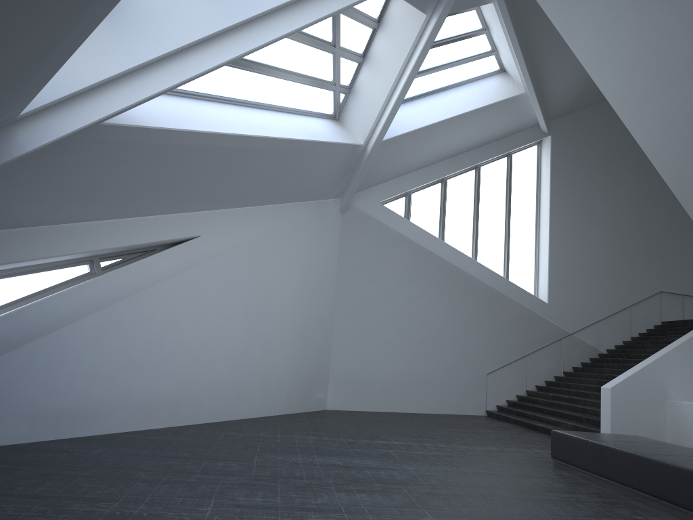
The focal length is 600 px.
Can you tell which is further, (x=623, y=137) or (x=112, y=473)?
(x=623, y=137)

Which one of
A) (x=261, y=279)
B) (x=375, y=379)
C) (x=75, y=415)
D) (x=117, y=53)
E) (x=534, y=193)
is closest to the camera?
(x=117, y=53)

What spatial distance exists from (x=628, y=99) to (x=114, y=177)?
33.5 ft

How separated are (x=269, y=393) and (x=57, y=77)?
8.72 metres

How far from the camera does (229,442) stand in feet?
31.7

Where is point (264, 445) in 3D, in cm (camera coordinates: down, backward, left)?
(297, -959, 130)

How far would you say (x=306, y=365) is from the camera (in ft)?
51.0

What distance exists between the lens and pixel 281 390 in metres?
14.4

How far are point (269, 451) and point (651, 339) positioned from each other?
1578 cm

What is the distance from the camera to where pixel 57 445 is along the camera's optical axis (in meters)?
8.34

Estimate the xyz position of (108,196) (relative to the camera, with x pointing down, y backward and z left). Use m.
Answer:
(-1.02, -9.58, 3.80)

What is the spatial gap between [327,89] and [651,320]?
49.1 ft

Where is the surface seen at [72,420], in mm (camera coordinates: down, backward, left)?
(2415, -9019, 4114)

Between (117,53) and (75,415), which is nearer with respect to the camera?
(117,53)

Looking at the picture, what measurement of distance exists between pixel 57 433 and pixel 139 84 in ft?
16.9

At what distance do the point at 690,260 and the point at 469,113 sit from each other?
11.7m

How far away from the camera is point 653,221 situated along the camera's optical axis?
22306 mm

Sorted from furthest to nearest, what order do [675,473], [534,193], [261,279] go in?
1. [534,193]
2. [261,279]
3. [675,473]

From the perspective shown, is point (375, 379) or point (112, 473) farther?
point (375, 379)

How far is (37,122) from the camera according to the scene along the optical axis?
7277mm

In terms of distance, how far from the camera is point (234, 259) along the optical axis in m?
12.7

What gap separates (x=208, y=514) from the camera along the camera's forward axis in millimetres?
5446

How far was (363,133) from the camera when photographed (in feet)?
50.9
